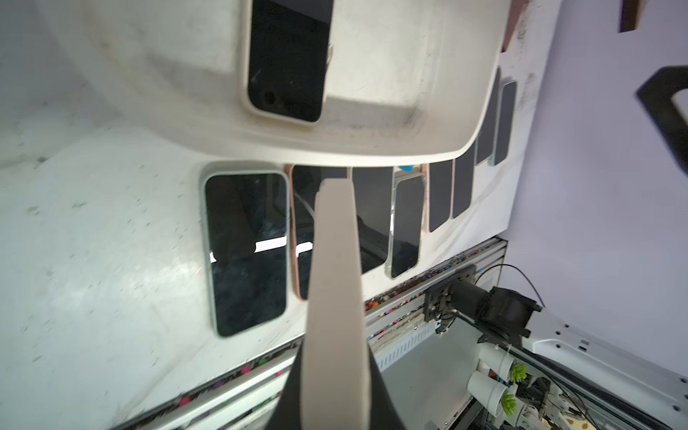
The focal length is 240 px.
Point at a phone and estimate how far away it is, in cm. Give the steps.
Pixel: (285, 25)
Edges: (241, 57), (327, 62)
Size in the image = sqrt((327 - 241)**2 + (62 - 57)**2) = 86 px
Physical size ~ 7.7 cm
Depth = focal length * physical size / size in the image = 240 * 7.7 / 86 = 21.5 cm
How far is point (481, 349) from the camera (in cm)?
77.2
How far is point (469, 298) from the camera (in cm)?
47.8
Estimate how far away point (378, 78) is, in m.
0.28
